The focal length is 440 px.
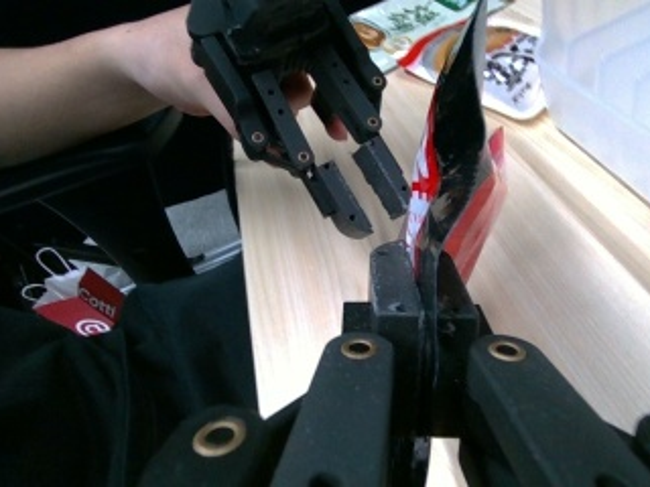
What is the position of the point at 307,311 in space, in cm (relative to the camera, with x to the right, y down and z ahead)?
(-0.9, 3.8, 25.1)

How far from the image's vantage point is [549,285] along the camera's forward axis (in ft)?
0.656

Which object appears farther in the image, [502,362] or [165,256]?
[165,256]

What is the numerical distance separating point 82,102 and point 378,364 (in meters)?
0.353

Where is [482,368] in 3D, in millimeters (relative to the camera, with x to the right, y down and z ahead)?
(24, 19, 64)

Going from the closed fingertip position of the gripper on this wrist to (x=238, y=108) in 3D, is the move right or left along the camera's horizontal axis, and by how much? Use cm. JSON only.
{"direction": "left", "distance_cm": 5.8}

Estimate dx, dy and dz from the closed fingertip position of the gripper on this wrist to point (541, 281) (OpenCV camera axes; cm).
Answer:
(8.5, 1.2, 9.2)

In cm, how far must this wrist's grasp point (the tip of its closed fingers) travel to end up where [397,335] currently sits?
3.7

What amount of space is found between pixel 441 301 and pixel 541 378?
0.023 metres

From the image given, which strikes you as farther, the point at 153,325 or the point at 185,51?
the point at 153,325

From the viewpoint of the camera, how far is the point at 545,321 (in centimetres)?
19.0

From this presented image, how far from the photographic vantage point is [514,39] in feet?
1.075

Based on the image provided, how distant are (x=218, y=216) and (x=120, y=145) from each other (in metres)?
1.099

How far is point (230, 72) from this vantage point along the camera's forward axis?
8.24 inches

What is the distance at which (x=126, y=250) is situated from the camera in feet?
1.501

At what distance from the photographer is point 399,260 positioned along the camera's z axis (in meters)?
0.099

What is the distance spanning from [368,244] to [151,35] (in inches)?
7.39

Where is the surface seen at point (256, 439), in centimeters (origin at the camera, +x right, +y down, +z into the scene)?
(-0.8, 2.4, 5.4)

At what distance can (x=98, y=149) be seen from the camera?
0.374 meters

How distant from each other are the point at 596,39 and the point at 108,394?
353 millimetres

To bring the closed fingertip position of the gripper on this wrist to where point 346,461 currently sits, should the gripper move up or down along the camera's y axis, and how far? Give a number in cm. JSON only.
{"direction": "down", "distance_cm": 1.7}

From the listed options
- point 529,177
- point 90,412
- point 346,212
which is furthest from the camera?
point 90,412

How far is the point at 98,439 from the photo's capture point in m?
0.280

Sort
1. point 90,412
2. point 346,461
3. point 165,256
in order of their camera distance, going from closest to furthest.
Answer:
point 346,461 → point 90,412 → point 165,256

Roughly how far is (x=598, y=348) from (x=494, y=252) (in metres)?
0.069

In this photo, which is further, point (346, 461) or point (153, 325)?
point (153, 325)

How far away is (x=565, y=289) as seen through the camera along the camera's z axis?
7.70 inches
